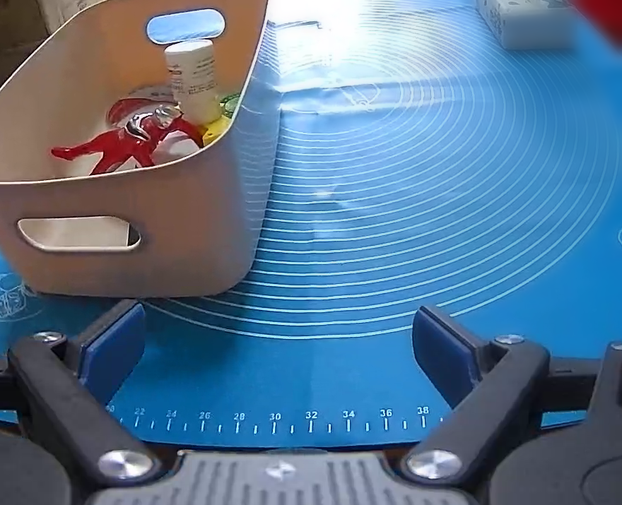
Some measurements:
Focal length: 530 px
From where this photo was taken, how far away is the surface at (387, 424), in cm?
26.5cm
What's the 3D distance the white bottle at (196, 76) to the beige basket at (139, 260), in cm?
15.1cm
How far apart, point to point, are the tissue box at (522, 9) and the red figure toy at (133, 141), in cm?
41.4cm
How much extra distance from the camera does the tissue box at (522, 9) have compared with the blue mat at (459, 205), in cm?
11.4cm
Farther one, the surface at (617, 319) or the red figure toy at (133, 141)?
the red figure toy at (133, 141)
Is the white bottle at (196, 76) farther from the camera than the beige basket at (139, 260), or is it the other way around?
the white bottle
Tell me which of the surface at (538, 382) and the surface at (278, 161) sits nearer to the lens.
the surface at (538, 382)
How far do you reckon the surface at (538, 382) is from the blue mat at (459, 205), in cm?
29.3cm
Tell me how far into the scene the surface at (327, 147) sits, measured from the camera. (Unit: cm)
43.3cm
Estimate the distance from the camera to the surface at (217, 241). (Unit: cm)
29.5cm
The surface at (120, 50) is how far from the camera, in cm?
48.2cm
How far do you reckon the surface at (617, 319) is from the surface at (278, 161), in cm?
28.4cm
